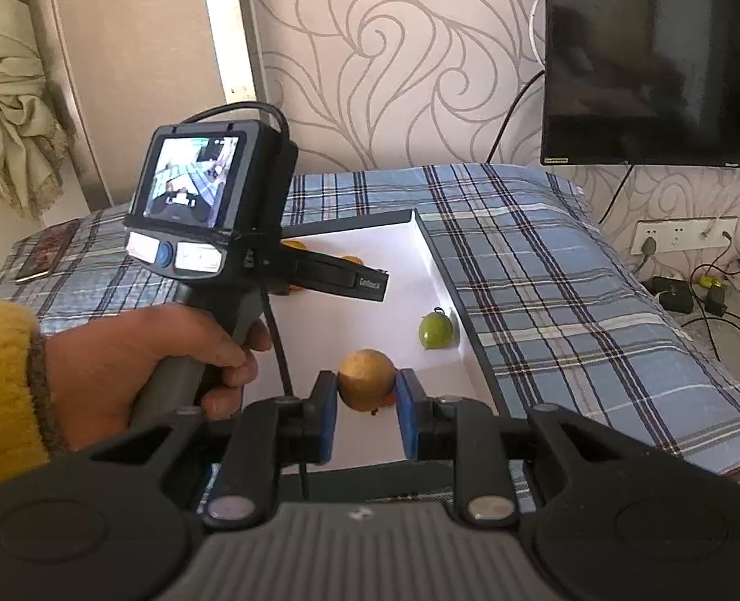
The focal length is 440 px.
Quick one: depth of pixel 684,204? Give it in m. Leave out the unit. 0.806
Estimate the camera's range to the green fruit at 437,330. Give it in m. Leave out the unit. 0.348
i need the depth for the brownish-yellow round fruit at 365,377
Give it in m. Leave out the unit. 0.135
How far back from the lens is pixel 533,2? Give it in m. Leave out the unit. 0.570
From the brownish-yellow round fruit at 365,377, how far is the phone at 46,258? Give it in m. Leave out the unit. 0.651
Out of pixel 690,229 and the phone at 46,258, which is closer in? phone at 46,258
